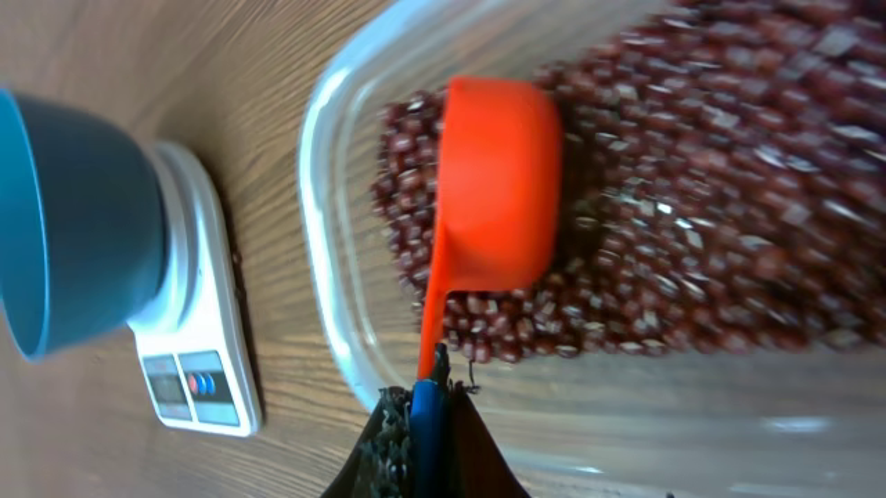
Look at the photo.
Along the camera's axes, how far is it from the scoop at 500,172 to the white scale at 186,327 in each of left/right, up/down and forward/back?

Left: 196 millimetres; down: 76 millimetres; forward: 208 millimetres.

Which way, left or right, should the scoop at 500,172 be dragged across the image to reach the blue bowl at 80,205?

Left.

which direction in depth does the scoop at 500,172 travel to get to the blue bowl at 80,205: farther from the camera or closer to it?

Farther.

For moving the white scale at 186,327 to the blue bowl at 80,205, state the direction in the image: up or down.

Up.

